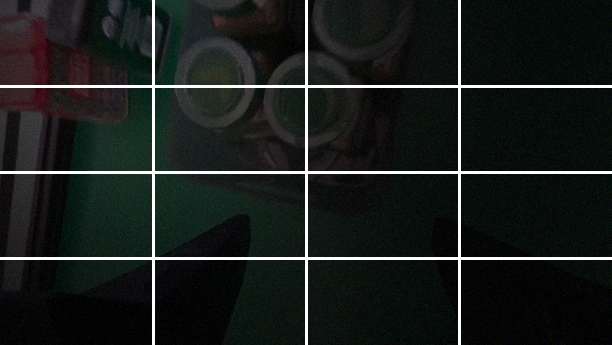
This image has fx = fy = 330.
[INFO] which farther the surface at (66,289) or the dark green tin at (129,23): the surface at (66,289)
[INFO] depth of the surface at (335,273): 0.266 m
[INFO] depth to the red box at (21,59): 0.232 m
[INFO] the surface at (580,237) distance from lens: 0.223 m
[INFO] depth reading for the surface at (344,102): 0.149 m
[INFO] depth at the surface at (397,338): 0.255 m
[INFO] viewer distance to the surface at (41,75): 0.233 m
